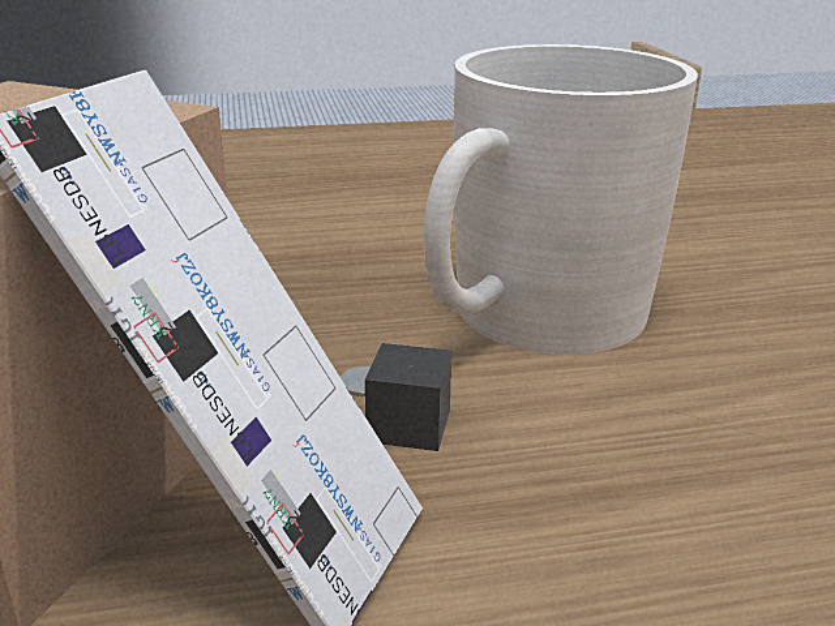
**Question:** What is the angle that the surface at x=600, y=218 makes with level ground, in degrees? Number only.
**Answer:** 88

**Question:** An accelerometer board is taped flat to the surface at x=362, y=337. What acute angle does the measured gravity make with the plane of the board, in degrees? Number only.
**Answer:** 90

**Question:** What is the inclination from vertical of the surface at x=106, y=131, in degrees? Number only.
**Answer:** 34

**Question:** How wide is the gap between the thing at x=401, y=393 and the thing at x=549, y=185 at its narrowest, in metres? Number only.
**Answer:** 0.025

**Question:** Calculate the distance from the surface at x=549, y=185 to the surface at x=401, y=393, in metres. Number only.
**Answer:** 0.099

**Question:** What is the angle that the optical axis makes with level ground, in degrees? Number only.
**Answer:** 27

